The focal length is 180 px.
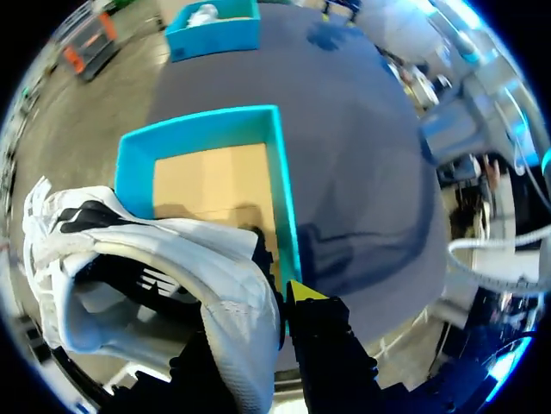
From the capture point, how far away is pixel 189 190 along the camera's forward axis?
373mm

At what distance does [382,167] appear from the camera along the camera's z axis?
44.8 cm

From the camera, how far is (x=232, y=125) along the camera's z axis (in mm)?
307

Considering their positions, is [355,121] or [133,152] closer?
[133,152]

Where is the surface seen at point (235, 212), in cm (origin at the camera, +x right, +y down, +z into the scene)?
(-8.2, 0.3, 38.1)

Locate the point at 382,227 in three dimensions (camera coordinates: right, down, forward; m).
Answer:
(0.293, 0.043, 0.429)

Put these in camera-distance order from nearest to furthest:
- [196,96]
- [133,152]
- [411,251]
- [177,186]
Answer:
[133,152] < [177,186] < [196,96] < [411,251]

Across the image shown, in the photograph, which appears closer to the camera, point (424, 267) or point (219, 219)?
point (219, 219)

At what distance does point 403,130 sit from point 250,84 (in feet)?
1.763

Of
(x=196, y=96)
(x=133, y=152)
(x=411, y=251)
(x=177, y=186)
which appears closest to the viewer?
(x=133, y=152)

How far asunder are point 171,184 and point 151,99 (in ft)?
1.029

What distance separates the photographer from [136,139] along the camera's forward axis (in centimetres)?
25.4

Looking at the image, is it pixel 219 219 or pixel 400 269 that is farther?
pixel 400 269

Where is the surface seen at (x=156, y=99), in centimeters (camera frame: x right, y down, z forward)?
(-35.8, -33.8, 38.8)

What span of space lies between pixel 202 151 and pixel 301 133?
0.246 metres

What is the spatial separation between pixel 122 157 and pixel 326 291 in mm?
523

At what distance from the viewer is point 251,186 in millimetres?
390

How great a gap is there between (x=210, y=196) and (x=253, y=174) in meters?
0.105

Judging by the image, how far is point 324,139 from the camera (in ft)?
1.417

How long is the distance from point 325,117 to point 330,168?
6.03 inches

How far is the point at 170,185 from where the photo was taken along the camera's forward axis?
1.206 feet

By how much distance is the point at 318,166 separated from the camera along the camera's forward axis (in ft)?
1.383

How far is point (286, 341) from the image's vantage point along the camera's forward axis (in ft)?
1.211
